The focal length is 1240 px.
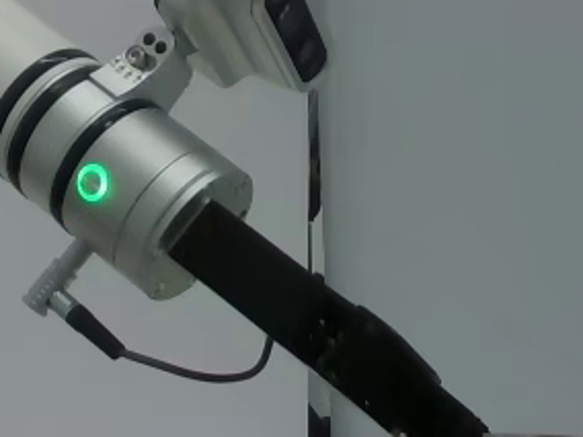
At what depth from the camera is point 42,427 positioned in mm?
873

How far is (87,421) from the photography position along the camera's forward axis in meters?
0.891

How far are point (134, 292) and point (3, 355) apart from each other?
10.8 centimetres

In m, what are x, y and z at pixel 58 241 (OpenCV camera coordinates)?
(-0.165, 0.016, 0.876)

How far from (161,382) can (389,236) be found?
0.203 meters

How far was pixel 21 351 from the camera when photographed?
86.4 cm

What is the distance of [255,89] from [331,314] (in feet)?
1.877

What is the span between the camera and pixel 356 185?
96.6 centimetres

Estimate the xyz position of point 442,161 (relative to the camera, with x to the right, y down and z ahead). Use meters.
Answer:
(0.106, -0.040, 0.874)

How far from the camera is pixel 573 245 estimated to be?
2.526 feet

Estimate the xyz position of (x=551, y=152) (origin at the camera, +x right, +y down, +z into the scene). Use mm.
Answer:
(162, -41, 784)

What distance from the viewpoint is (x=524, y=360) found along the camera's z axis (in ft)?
2.665

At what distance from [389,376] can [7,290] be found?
0.507 metres

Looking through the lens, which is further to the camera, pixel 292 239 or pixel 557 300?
pixel 292 239

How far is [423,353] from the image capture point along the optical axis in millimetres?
902

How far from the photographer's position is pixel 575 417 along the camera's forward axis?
77.5cm

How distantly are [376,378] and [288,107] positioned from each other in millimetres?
592

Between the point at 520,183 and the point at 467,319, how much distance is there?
0.357ft

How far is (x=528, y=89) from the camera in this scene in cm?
79.9
